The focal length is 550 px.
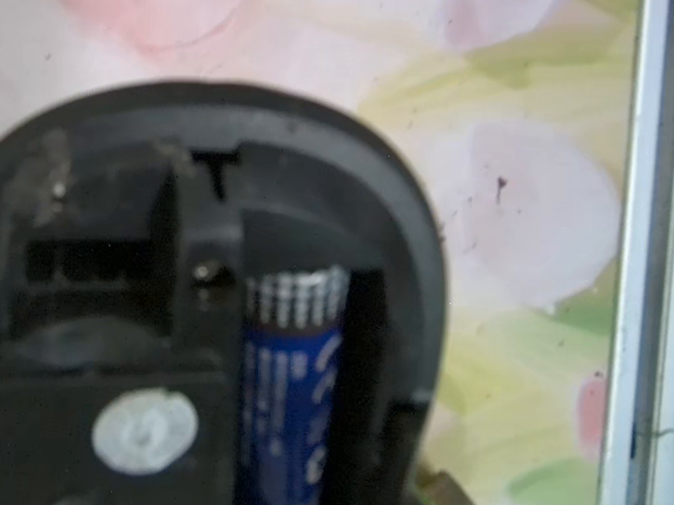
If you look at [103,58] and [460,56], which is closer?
[103,58]

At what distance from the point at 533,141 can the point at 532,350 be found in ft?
0.21

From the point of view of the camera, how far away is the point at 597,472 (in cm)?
23.8

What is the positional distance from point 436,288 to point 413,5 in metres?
0.14

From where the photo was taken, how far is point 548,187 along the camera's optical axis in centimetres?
21.4

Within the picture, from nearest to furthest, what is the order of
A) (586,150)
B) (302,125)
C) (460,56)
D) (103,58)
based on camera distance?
(302,125), (103,58), (460,56), (586,150)

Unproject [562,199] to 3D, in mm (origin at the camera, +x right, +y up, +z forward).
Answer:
(71, 19, 217)

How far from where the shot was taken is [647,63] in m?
0.22

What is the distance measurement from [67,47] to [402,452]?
5.22 inches

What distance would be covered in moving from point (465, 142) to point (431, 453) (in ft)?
0.32

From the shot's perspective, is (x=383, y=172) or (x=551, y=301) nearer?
(x=383, y=172)

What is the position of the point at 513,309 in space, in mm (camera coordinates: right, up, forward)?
(54, -16, 216)

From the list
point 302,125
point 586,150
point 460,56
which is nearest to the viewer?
point 302,125

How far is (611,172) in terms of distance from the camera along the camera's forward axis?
0.22m

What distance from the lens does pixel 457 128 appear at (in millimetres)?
197

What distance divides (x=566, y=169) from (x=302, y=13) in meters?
0.10

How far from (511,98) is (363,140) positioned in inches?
6.15

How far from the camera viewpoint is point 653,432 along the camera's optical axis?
24.4cm

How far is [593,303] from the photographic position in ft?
0.75

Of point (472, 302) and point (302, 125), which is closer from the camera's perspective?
point (302, 125)

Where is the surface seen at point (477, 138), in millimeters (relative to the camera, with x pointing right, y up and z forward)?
(43, 36, 201)

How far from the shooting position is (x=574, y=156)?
0.22m

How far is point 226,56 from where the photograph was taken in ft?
0.53
